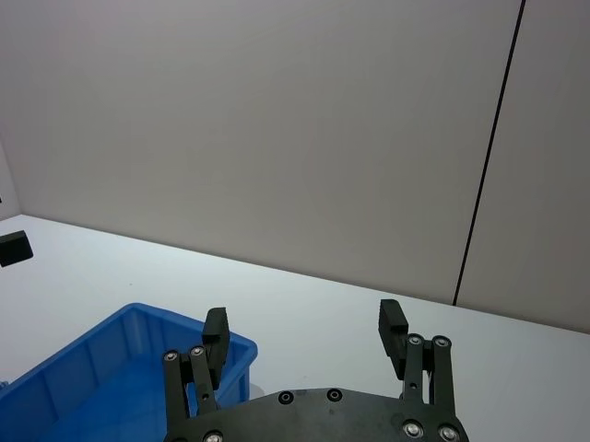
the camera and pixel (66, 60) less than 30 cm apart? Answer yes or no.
no
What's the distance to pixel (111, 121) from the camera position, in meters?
0.672
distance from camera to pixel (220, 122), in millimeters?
595
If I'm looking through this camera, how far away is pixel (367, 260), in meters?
0.589
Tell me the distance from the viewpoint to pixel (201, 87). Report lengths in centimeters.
58.6
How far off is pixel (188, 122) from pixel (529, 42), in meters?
0.496
